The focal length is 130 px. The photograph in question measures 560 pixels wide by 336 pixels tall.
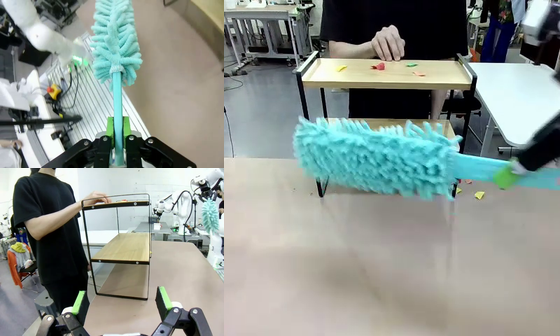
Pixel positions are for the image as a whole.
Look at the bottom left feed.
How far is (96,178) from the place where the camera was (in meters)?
2.29

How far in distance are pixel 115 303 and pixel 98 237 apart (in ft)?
3.37

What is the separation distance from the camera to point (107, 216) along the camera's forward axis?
301.4 cm

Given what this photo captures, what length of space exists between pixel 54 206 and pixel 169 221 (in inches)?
124.06

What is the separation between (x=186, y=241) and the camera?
1834 millimetres

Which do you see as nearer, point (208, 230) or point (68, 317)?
point (68, 317)

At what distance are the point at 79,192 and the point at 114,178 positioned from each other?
1818 mm

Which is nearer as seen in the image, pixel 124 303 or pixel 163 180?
pixel 124 303

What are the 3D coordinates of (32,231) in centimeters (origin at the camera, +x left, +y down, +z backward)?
(32.2, -9.2, -43.4)

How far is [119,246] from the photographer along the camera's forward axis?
0.53 m

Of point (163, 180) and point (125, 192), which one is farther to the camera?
point (125, 192)

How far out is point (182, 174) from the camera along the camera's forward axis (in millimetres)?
2518

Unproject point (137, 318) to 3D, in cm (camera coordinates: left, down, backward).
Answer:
(-7.8, 20.4, -36.5)

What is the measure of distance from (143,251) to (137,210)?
10.372 feet

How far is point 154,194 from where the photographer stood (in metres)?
3.02

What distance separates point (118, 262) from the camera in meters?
0.41

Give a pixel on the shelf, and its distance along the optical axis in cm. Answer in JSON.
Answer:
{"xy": [122, 247], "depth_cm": 51.9}

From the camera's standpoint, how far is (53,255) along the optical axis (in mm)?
571
